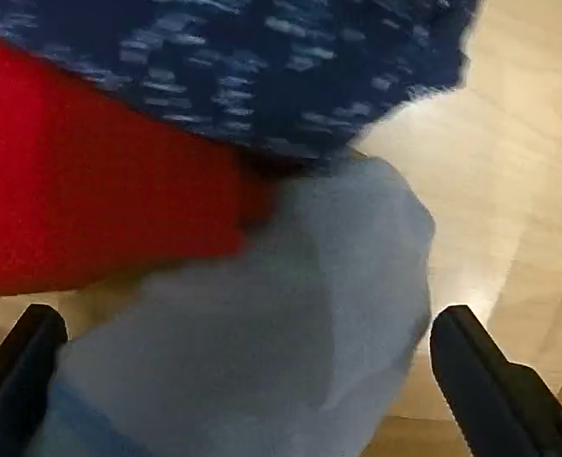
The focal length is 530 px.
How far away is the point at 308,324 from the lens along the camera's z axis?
0.095 m

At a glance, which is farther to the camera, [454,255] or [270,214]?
[454,255]

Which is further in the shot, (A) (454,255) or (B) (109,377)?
(A) (454,255)

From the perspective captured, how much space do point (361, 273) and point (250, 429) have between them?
3.7 centimetres

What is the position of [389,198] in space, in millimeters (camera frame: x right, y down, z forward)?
(22, -6, 108)

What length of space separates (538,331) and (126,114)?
0.142 meters

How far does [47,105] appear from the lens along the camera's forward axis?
0.275ft

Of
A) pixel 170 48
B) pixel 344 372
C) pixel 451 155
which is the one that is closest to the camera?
pixel 170 48

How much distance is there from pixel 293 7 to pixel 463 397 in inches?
3.06

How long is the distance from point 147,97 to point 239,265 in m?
0.035

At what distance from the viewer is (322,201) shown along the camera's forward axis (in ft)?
0.340

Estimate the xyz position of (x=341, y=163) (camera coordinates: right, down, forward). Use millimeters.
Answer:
(12, -13, 108)

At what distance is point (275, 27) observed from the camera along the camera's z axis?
78 mm

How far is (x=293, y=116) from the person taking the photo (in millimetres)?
89

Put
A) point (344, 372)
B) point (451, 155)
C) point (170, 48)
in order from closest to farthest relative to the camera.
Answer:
point (170, 48) < point (344, 372) < point (451, 155)

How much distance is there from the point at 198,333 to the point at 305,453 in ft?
0.094

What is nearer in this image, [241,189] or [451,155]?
[241,189]

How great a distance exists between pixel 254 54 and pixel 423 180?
0.075m

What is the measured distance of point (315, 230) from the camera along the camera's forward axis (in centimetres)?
10.2

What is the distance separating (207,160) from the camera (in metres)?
0.092

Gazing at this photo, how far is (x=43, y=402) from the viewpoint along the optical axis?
0.295 feet

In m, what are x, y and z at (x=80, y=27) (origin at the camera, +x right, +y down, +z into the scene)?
(-0.030, -0.030, 0.072)

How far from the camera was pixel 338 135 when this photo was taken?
98 mm
